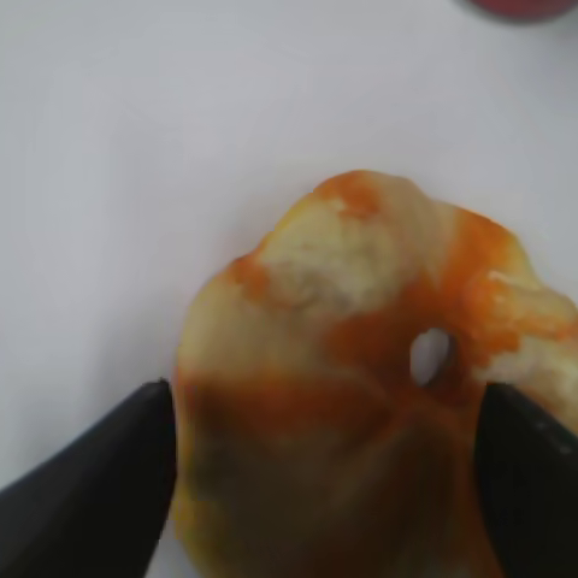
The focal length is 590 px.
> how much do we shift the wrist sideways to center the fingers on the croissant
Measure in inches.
Right 0.5 in.
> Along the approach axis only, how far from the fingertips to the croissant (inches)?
0.3 in.
